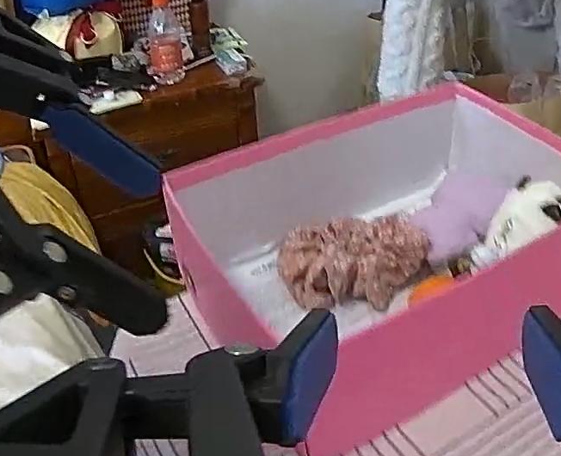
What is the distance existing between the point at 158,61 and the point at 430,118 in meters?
0.773

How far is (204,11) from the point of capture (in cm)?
123.6

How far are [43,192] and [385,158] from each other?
769 mm

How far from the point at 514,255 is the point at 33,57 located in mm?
286

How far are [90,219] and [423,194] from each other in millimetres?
839

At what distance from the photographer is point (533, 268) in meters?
0.389

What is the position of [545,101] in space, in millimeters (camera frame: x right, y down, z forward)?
(515, -247, 1164)

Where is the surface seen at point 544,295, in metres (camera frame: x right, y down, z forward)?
(0.180, 0.049, 0.417)

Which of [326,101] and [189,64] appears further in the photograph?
[326,101]

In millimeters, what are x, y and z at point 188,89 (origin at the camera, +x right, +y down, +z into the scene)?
(-180, -257, 1198)

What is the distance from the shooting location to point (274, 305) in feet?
1.634

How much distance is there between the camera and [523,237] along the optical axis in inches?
16.86

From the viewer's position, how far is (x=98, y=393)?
91mm

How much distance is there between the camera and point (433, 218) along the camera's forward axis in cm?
49.7

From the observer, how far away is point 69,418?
0.091 metres

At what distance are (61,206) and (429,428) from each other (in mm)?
891

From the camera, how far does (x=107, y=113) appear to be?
44.91 inches

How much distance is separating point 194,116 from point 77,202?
28.8 cm

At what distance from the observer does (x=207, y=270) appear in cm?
40.5

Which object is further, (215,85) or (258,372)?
(215,85)

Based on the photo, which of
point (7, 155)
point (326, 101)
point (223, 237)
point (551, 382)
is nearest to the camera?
point (551, 382)

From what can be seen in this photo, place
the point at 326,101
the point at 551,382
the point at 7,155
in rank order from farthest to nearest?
the point at 326,101
the point at 7,155
the point at 551,382

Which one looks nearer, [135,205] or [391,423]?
[391,423]
